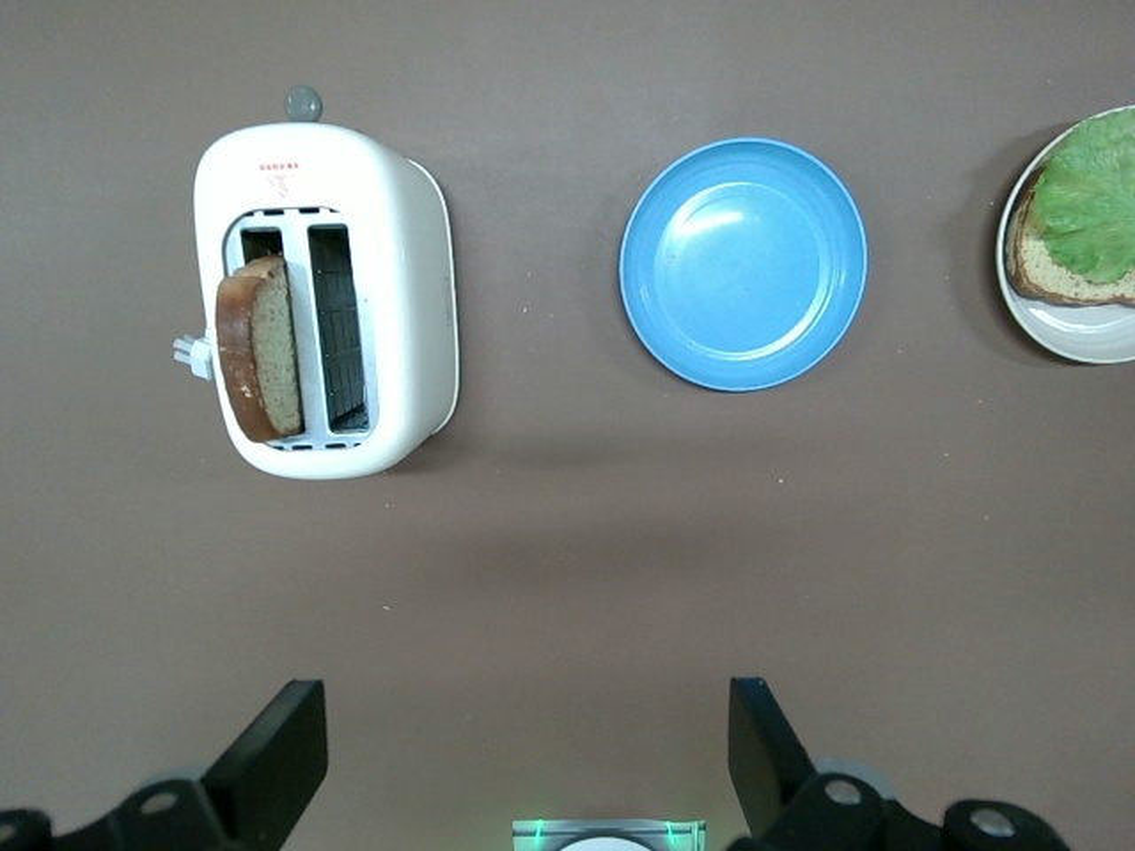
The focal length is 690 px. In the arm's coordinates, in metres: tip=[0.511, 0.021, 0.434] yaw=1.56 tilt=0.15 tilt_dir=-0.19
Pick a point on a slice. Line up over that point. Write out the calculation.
Slice: at (259, 346)
Going straight down, the gripper lands at: (575, 384)
Offset right in the image ≈ -0.172 m
Offset up in the image ≈ 0.059 m
Image right, in the arm's axes = (cos(yaw), sin(yaw)) = (cos(1.56), sin(1.56)) = (0.011, 1.000)
Image up, in the arm's axes = (-sin(yaw), cos(yaw)) = (-1.000, 0.011)
Move = offset right · image right + offset up · image up = -0.172 · (0.011, 1.000) + 0.059 · (-1.000, 0.011) = (-0.061, -0.171) m
New position = tip + move = (0.511, 0.021) + (-0.061, -0.171) = (0.450, -0.150) m
Distance to move = √((-0.061)² + (-0.171)²) = 0.182 m
Lined up before moving (within 0.02 m)? 0.182 ≥ 0.02, so no
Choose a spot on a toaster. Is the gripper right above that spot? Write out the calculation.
Toaster: at (399, 286)
Going straight down, the gripper lands at: (575, 384)
Offset right in the image ≈ -0.104 m
Offset up in the image ≈ 0.089 m
Image right, in the arm's axes = (cos(yaw), sin(yaw)) = (cos(1.56), sin(1.56)) = (0.011, 1.000)
Image up, in the arm's axes = (-sin(yaw), cos(yaw)) = (-1.000, 0.011)
Move = offset right · image right + offset up · image up = -0.104 · (0.011, 1.000) + 0.089 · (-1.000, 0.011) = (-0.090, -0.103) m
New position = tip + move = (0.511, 0.021) + (-0.090, -0.103) = (0.421, -0.082) m
Distance to move = √((-0.090)² + (-0.103)²) = 0.137 m
Lined up (within 0.02 m)? 0.137 ≥ 0.02, so no
